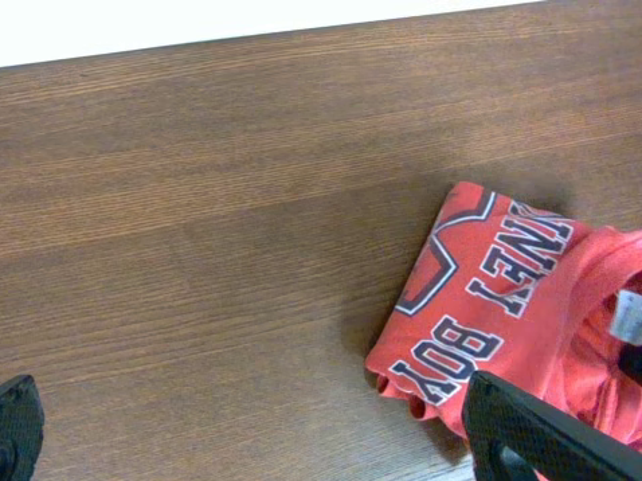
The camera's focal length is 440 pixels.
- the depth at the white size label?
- Roughly 11.2 inches.
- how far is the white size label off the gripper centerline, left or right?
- 10.0 inches right.
